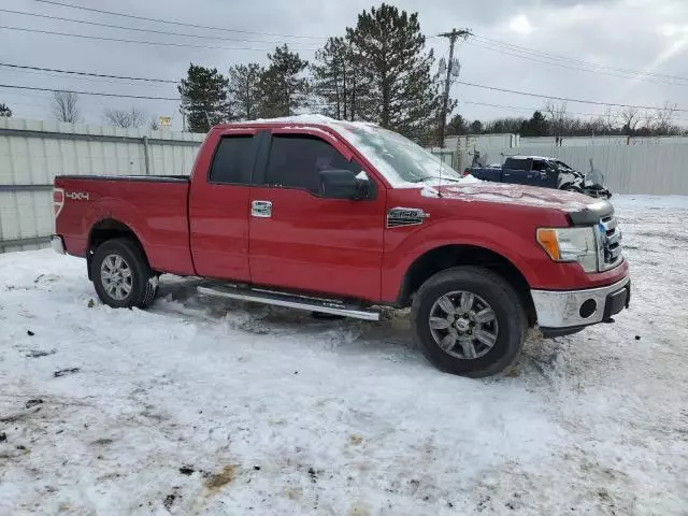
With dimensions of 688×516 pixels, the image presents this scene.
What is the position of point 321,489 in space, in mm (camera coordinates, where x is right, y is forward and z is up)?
(-110, 2621, -1157)

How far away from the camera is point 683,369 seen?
13.9 feet

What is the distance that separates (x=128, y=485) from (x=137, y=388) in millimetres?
1237

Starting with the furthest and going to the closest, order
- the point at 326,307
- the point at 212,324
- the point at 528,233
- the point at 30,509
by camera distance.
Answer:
the point at 212,324 > the point at 326,307 > the point at 528,233 > the point at 30,509

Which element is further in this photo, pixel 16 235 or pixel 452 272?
pixel 16 235

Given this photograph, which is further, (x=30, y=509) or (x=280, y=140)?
(x=280, y=140)

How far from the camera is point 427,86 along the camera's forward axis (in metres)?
28.4

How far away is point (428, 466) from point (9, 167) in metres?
8.93

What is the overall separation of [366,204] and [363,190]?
11 cm

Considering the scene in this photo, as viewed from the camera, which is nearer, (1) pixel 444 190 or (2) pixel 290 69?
(1) pixel 444 190

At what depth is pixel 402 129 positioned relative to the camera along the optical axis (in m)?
28.5

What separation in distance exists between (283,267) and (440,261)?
4.49 feet

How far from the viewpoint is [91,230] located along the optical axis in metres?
5.79

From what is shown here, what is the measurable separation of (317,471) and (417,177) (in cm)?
264

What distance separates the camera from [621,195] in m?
25.0

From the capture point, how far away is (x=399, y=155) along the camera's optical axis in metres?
4.78

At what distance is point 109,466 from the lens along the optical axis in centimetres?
276

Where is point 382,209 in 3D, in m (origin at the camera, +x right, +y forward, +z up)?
(0.30, 4.12, 0.38)

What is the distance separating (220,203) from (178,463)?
264 cm

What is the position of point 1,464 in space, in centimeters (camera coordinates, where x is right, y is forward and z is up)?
(-179, 274, -108)

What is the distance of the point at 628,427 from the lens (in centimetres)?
329

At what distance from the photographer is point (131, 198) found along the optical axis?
5469 millimetres

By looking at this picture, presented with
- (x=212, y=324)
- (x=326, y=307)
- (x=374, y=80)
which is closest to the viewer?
(x=326, y=307)
